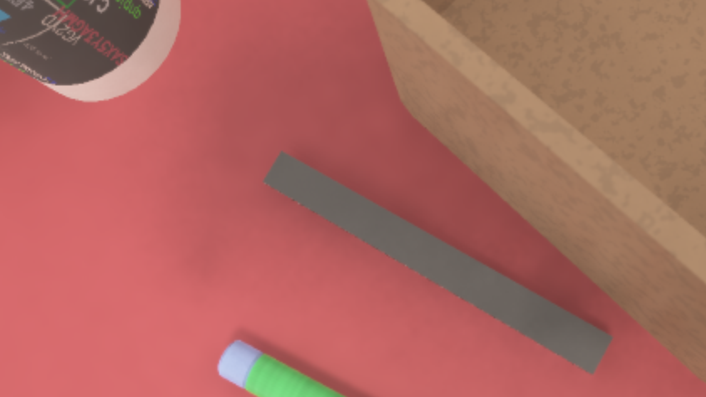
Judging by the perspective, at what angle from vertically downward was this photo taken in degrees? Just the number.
16
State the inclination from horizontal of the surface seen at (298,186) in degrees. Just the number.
0
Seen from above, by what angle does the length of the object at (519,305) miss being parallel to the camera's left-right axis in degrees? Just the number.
31
